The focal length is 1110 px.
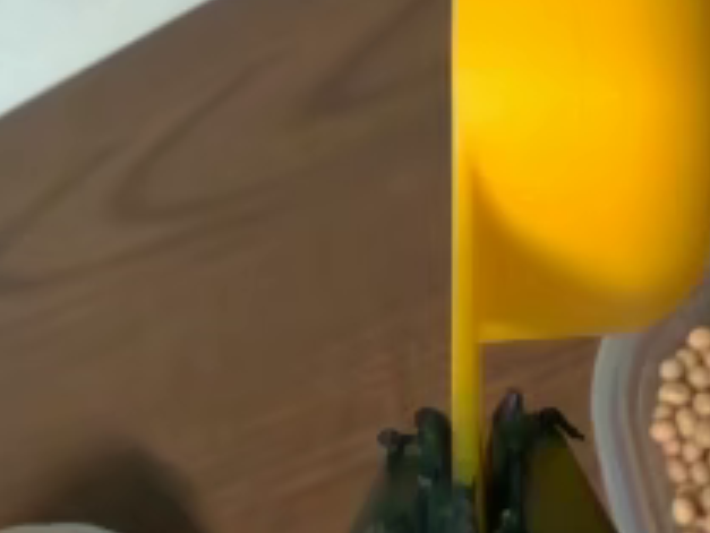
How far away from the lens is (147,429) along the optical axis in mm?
436

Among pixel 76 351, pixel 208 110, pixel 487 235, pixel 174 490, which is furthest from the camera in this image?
pixel 208 110

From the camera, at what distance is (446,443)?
0.089m

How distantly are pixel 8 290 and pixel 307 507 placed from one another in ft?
0.713

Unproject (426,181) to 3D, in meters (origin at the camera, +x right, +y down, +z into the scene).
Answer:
(0.028, -0.033, 0.420)

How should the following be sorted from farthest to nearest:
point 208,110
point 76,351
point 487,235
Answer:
point 208,110 > point 76,351 > point 487,235

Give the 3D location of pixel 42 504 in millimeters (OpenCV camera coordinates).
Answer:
(-118, 89, 446)

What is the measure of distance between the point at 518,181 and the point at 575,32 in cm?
1.5

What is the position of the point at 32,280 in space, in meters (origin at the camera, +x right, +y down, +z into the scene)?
(-0.146, 0.005, 0.521)

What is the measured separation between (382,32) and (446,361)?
0.168m

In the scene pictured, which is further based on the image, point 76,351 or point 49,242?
point 49,242

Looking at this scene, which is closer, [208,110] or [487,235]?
[487,235]

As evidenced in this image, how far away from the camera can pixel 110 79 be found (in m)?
0.570

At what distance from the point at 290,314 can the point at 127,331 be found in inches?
3.28

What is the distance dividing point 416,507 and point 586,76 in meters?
0.041

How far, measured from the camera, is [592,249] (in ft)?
0.334

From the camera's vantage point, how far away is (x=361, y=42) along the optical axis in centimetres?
47.9

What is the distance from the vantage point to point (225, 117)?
0.504 meters

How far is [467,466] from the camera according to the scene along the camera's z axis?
0.085 metres

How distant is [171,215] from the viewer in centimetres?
49.1

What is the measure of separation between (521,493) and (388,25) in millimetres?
413

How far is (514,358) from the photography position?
0.363 m
